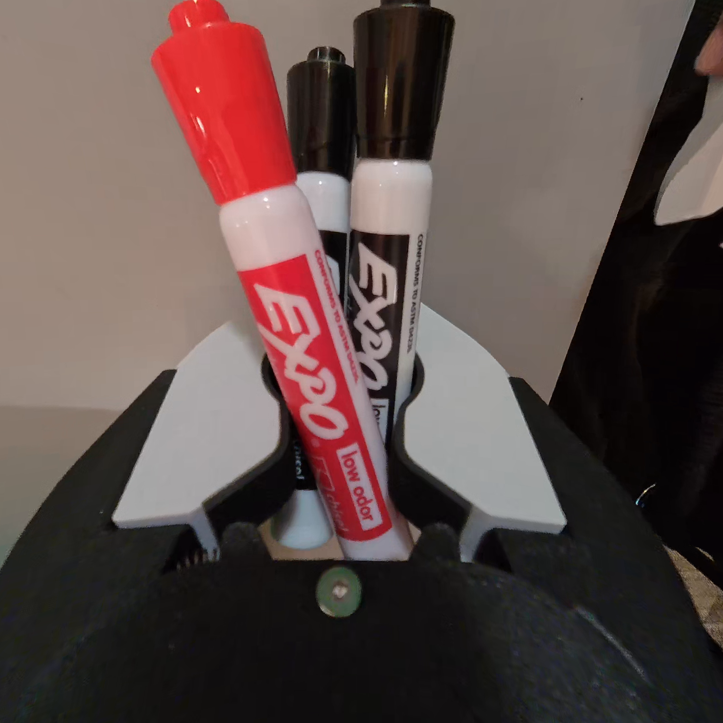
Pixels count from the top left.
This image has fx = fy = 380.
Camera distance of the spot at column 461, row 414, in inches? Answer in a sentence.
The distance between the lens and the spot at column 461, row 414 is 3.3 in.
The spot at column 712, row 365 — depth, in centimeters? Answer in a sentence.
The estimated depth of the spot at column 712, row 365 from the camera is 21.1 cm.
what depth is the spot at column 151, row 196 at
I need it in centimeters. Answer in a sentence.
The estimated depth of the spot at column 151, row 196 from the camera is 12.1 cm.
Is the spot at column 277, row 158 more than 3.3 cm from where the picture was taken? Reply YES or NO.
YES
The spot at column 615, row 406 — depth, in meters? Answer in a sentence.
The spot at column 615, row 406 has a depth from the camera of 0.251 m.
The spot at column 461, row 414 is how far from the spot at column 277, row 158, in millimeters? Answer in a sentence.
Between the spot at column 277, row 158 and the spot at column 461, row 414, the distance is 62 mm.
